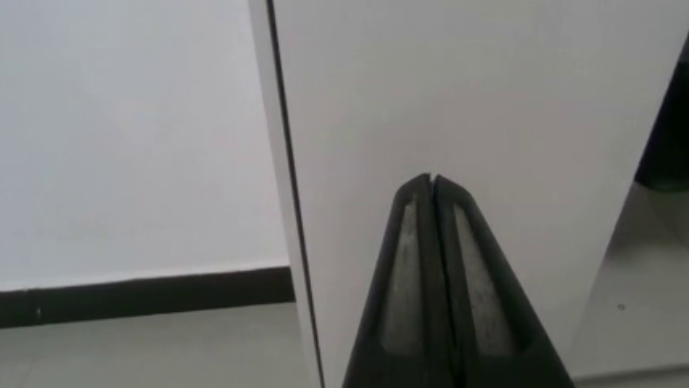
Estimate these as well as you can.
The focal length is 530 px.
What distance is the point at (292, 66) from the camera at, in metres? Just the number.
0.288
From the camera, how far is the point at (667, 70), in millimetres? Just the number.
315
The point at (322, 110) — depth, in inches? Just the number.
12.0
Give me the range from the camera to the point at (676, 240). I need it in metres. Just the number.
0.694
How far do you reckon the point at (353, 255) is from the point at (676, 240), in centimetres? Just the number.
55.4
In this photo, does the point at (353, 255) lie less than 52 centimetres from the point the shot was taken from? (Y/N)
Y.
